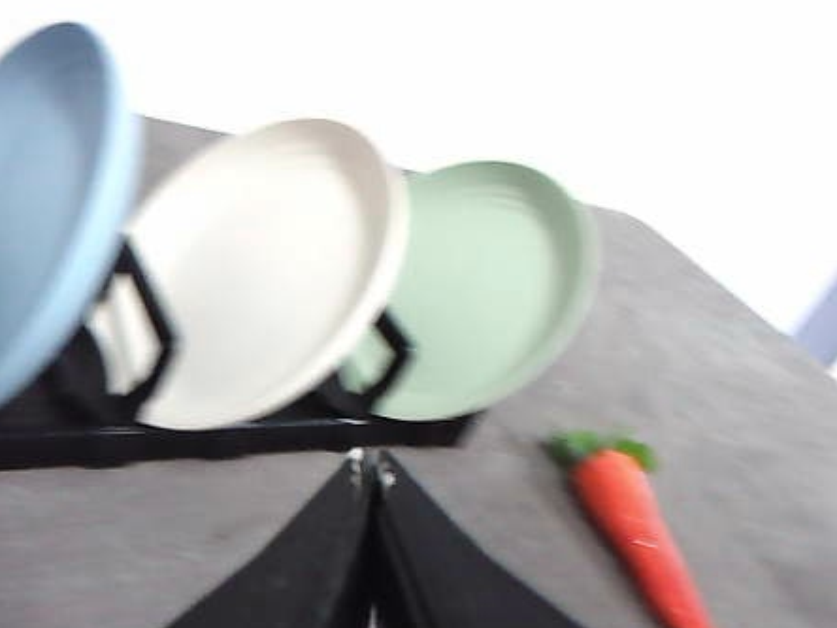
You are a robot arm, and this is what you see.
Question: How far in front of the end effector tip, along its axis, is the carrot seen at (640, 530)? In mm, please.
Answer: That'd be 334 mm.

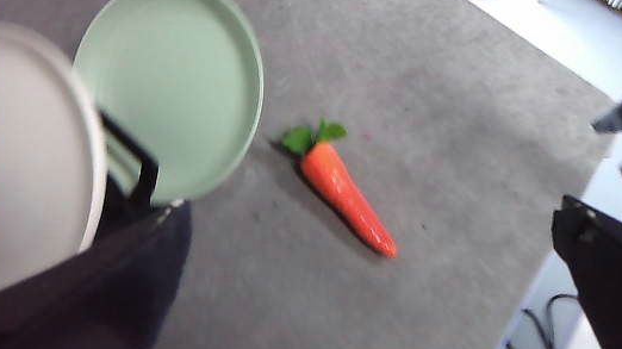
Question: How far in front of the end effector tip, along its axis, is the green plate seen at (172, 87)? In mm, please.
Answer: That'd be 377 mm.

